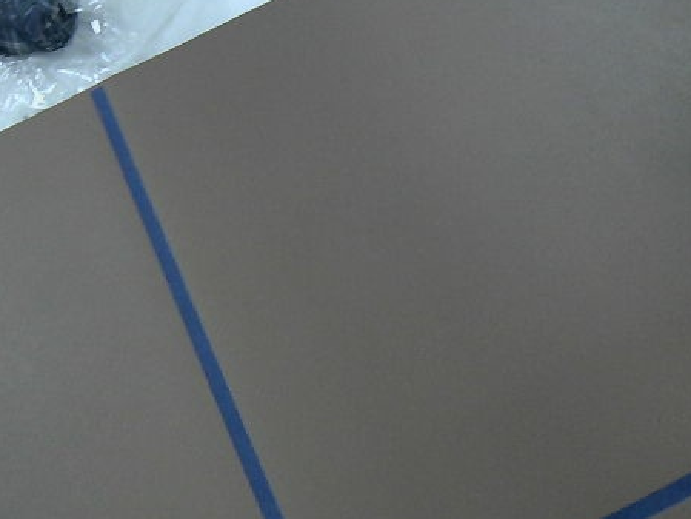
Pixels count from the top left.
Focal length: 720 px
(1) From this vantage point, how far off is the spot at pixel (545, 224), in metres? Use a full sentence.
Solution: The range from the camera to the spot at pixel (545, 224) is 0.420 m.
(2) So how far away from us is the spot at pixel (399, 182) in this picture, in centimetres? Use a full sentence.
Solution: The spot at pixel (399, 182) sits 44.6 cm from the camera.
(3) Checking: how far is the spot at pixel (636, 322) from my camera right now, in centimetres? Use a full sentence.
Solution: The estimated depth of the spot at pixel (636, 322) from the camera is 39.1 cm.
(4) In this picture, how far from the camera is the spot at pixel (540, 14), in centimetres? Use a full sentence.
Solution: The range from the camera to the spot at pixel (540, 14) is 47.3 cm.
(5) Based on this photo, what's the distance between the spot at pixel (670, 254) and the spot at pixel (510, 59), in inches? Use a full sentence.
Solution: Measured in 3D, the distance from the spot at pixel (670, 254) to the spot at pixel (510, 59) is 6.4 in.
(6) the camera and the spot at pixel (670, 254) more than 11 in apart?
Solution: Yes.
